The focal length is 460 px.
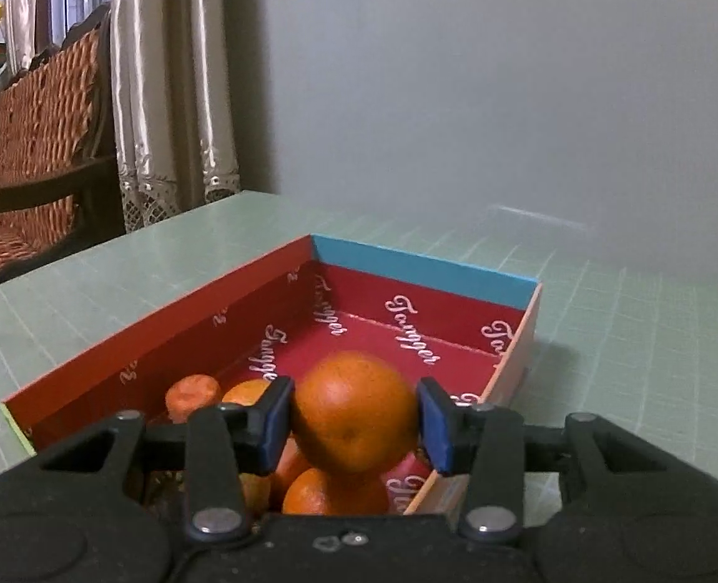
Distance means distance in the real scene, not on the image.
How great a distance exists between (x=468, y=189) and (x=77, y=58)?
86.3cm

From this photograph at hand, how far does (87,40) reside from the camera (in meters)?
0.749

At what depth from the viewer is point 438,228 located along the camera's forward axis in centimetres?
51.3

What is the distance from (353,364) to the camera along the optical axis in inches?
4.98

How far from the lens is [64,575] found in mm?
40

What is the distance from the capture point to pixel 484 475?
0.069m

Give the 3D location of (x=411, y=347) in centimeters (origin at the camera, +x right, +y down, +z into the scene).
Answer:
(3.4, 3.6, 29.9)

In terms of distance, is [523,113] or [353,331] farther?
[523,113]

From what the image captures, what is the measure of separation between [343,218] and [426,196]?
110 mm

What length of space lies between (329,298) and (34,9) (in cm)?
197.8

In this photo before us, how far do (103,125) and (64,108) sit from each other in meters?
0.209

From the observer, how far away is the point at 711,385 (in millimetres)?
236

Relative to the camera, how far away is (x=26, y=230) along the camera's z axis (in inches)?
42.49

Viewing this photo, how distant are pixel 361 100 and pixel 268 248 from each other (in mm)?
253

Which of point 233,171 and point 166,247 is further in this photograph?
point 233,171

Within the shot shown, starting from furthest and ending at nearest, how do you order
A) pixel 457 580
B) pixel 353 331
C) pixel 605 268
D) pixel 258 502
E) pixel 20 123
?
pixel 20 123 > pixel 605 268 > pixel 353 331 > pixel 258 502 > pixel 457 580

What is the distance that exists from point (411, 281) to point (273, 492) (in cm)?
17.1

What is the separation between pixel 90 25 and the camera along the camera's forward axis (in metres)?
0.806

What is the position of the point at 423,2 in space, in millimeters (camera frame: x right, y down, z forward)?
(77, -341, 470)

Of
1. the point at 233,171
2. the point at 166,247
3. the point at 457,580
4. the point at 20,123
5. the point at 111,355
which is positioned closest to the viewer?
the point at 457,580

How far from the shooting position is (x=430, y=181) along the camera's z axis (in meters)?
0.558

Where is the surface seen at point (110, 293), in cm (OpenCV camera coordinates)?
(-22.7, 0.3, 38.3)

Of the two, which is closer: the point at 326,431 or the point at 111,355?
the point at 326,431
